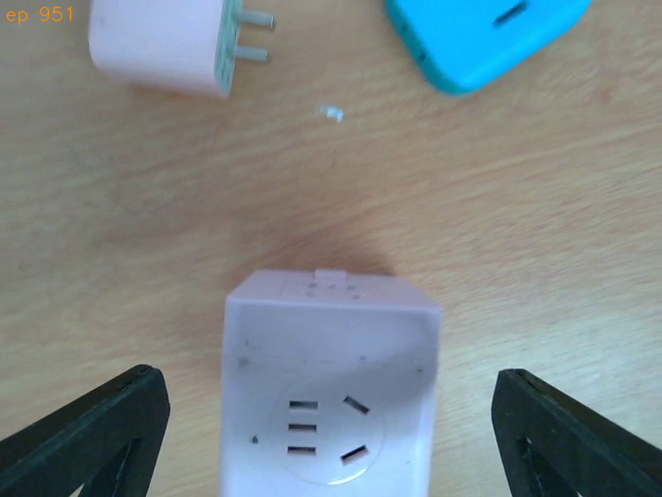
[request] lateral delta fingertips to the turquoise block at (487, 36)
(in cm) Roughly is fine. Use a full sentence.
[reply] The left/right gap between the gripper fingers and the turquoise block at (487, 36) measures 6 cm to the right.
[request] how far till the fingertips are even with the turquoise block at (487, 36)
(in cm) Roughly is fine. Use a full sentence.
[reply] In the gripper's forward direction, the gap from the tips to the turquoise block at (487, 36) measures 9 cm.
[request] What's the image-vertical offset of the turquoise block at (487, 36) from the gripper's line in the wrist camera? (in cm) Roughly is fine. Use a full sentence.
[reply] The vertical component of the turquoise block at (487, 36)'s offset from the gripper axis, in the wrist image, is 8 cm up.
